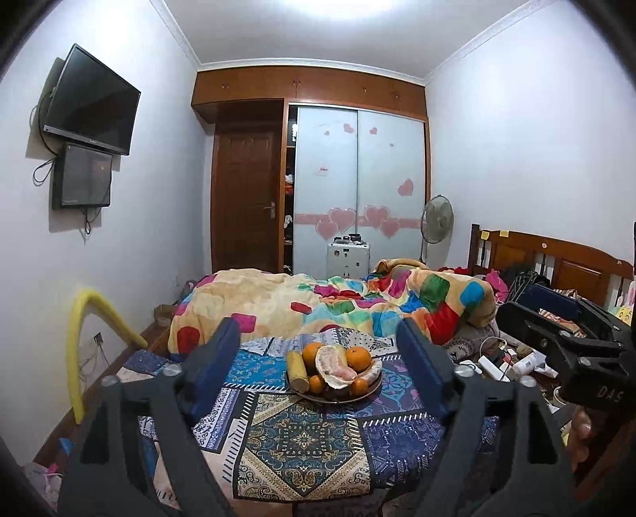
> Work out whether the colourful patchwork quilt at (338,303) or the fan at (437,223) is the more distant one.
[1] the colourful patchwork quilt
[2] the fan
[2] the fan
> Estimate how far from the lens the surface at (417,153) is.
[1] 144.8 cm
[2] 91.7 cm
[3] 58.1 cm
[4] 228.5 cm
[4] 228.5 cm
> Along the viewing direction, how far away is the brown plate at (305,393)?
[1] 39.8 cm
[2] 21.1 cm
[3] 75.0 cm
[1] 39.8 cm
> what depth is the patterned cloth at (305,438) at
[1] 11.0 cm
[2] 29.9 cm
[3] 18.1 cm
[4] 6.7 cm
[2] 29.9 cm
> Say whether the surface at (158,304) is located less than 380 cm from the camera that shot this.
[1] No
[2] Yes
[2] Yes
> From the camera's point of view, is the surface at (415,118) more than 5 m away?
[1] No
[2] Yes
[1] No
